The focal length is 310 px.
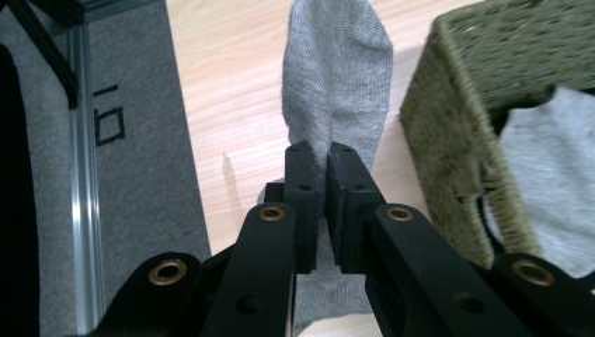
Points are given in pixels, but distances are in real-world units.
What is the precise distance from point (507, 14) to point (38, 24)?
1273mm

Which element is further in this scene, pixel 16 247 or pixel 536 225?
pixel 16 247

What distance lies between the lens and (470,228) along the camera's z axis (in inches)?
7.15

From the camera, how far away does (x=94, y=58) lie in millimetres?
1126

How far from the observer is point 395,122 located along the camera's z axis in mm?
269

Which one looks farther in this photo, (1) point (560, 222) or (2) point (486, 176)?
(1) point (560, 222)

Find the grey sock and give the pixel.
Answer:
(337, 84)

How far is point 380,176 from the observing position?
26.1 centimetres

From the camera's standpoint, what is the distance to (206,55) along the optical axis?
312 millimetres

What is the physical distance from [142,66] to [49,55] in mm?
277

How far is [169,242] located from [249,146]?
30.48 inches

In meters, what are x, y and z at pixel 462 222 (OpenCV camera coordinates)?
(0.104, 0.034, 0.191)

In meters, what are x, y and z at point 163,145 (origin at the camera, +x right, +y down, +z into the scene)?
(-0.442, -0.077, 1.002)

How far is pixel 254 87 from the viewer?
296 mm

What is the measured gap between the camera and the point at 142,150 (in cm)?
101.0

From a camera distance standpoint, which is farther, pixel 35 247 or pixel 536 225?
pixel 35 247

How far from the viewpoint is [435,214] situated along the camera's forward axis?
0.774ft

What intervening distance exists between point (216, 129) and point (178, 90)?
2.764 ft
